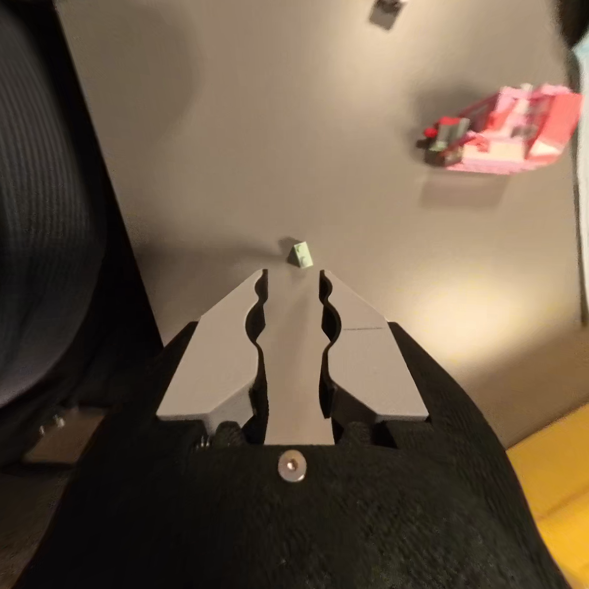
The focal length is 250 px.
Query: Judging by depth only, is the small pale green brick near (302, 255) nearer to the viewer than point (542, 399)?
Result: yep
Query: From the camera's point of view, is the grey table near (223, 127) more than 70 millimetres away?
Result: yep
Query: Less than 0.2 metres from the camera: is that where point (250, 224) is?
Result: yep
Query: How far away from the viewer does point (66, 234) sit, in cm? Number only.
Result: 17.6
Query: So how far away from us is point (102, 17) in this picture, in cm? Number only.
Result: 14.0
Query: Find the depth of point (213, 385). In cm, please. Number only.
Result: 7.1
